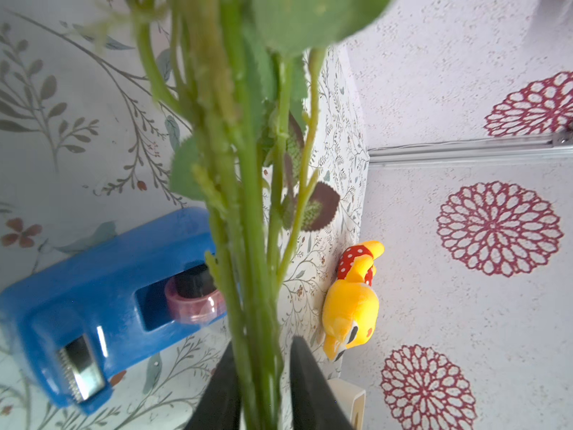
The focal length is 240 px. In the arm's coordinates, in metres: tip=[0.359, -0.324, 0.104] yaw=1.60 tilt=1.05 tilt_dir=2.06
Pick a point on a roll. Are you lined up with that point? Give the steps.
Roll: at (193, 303)
Spot straight below the gripper: (194, 317)
Gap right in the picture: about 0.000 m
Gap up in the picture: about 0.007 m
Picture right, in the arm's axes = (cos(yaw), sin(yaw)) = (cos(1.60), sin(1.60)) = (-0.029, 1.000)
Picture up, in the arm's axes = (-sin(yaw), cos(yaw)) = (-1.000, -0.029)
Move = gap right * picture right + gap up * picture up = 0.000 * (-0.029, 1.000) + 0.007 * (-1.000, -0.029) = (-0.007, 0.000) m
Goal = tip + move = (0.359, -0.324) + (-0.007, 0.000) = (0.352, -0.324) m
Distance to move = sqrt((-0.007)^2 + 0.000^2) = 0.007 m
Lined up (within 0.02 m)? 0.007 < 0.02, so yes
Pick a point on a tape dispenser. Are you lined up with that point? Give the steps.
Tape dispenser: at (105, 294)
Spot straight below the gripper: (194, 317)
Gap right in the picture: about -0.031 m
Gap up in the picture: about 0.018 m
Picture right, in the arm's axes = (cos(yaw), sin(yaw)) = (cos(1.60), sin(1.60)) = (-0.029, 1.000)
Picture up, in the arm's axes = (-sin(yaw), cos(yaw)) = (-1.000, -0.029)
Move = gap right * picture right + gap up * picture up = -0.031 * (-0.029, 1.000) + 0.018 * (-1.000, -0.029) = (-0.017, -0.032) m
Goal = tip + move = (0.359, -0.324) + (-0.017, -0.032) = (0.342, -0.356) m
Distance to move = sqrt((-0.017)^2 + (-0.032)^2) = 0.036 m
Lined up (within 0.02 m)? 0.036 >= 0.02, so no
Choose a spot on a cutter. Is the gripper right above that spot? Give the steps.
Cutter: at (80, 369)
Spot straight below the gripper: (194, 317)
Gap right in the picture: about -0.044 m
Gap up in the picture: about -0.003 m
Picture right, in the arm's axes = (cos(yaw), sin(yaw)) = (cos(1.60), sin(1.60)) = (-0.029, 1.000)
Picture up, in the arm's axes = (-sin(yaw), cos(yaw)) = (-1.000, -0.029)
Move = gap right * picture right + gap up * picture up = -0.044 * (-0.029, 1.000) + (-0.003) * (-1.000, -0.029) = (0.004, -0.044) m
Goal = tip + move = (0.359, -0.324) + (0.004, -0.044) = (0.363, -0.368) m
Distance to move = sqrt(0.004^2 + (-0.044)^2) = 0.044 m
Lined up (within 0.02 m)? 0.044 >= 0.02, so no
